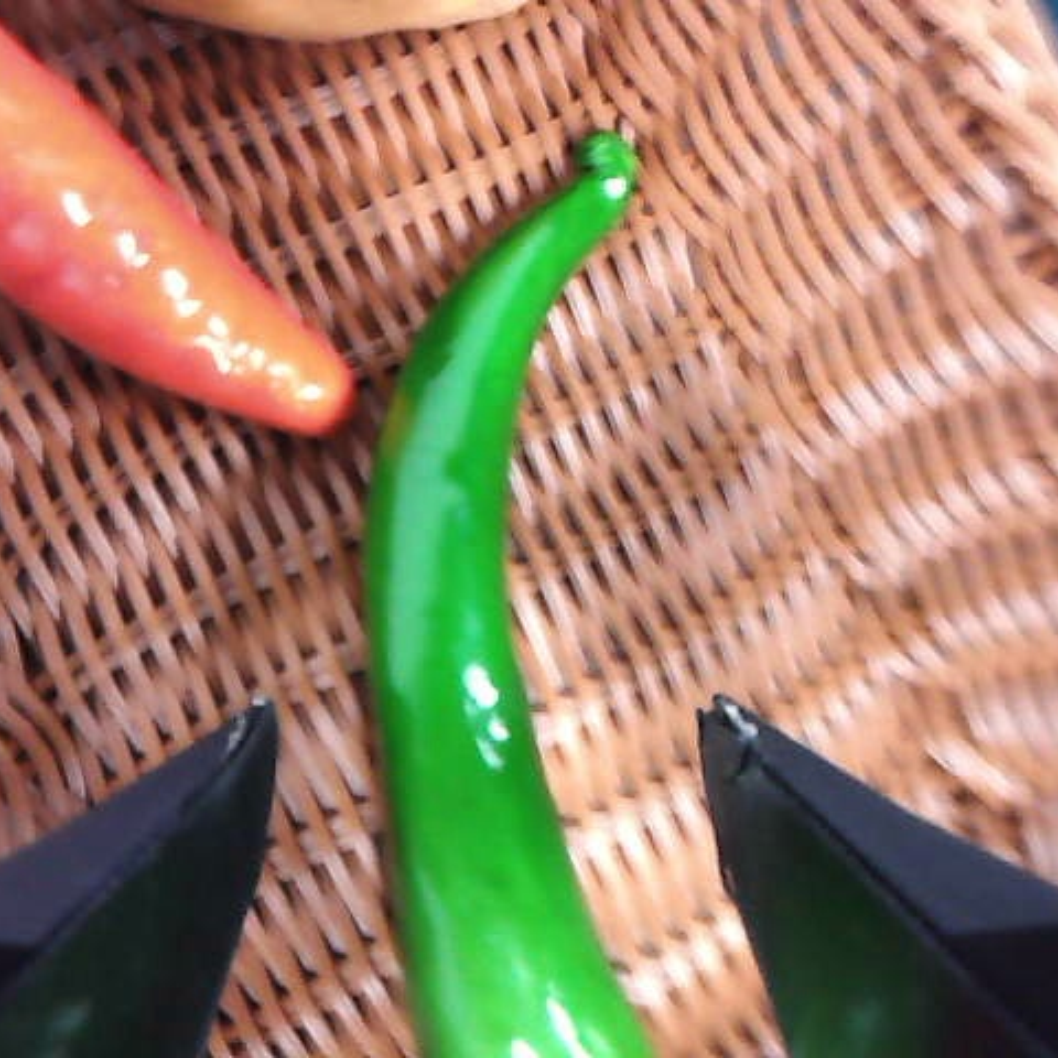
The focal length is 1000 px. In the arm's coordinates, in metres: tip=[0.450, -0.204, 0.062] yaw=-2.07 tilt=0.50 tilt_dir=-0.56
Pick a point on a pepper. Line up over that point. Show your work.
Pepper: at (470, 684)
Where the gripper would land: (490, 729)
Error right in the picture ~ -0.002 m
Error up in the picture ~ 0.006 m
Picture right, in the arm's axes = (cos(yaw), sin(yaw)) = (cos(-2.07), sin(-2.07)) = (-0.479, -0.878)
Picture up, in the arm's axes = (-sin(yaw), cos(yaw)) = (0.878, -0.479)
Move = error right * picture right + error up * picture up = -0.002 * (-0.479, -0.878) + 0.006 * (0.878, -0.479) = (0.006, -0.001) m
Target = tip + move = (0.450, -0.204) + (0.006, -0.001) = (0.456, -0.205) m
Distance to move = sqrt(0.006**2 + (-0.001)**2) = 0.006 m
Lined up before the move (within 0.02 m)? 0.006 < 0.02, so yes
